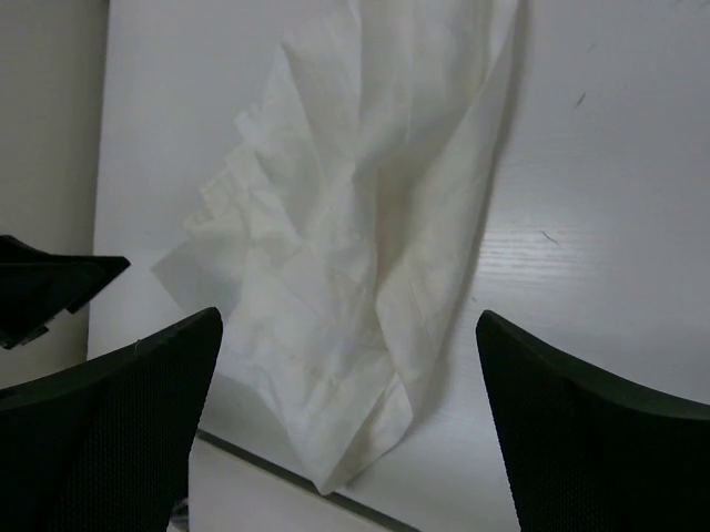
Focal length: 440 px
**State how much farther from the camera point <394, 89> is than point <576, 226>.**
about 8.9 cm

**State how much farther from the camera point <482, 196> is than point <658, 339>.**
about 7.1 cm

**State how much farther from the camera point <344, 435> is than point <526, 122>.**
about 6.4 cm

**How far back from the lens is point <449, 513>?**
about 34.2 cm

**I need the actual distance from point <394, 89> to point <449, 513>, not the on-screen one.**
about 35.8 cm

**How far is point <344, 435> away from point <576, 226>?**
about 25.5 cm

